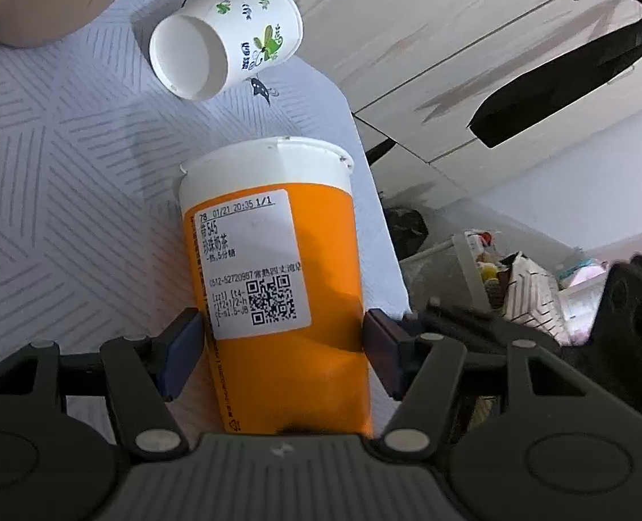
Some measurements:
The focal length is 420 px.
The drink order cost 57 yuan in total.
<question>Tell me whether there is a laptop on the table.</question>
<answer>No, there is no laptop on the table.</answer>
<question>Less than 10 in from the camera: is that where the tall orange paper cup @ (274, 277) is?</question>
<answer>yes</answer>
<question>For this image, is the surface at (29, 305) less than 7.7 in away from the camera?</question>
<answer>yes</answer>
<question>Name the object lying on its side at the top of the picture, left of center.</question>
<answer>It is a white paper cup with a green printed design.</answer>
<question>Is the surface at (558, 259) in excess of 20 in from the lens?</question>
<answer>yes</answer>
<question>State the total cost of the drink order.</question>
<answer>57 yuan</answer>
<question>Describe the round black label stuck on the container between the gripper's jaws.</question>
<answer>The label is not round and black; it is a white rectangular one with printed text and QR codes.</answer>
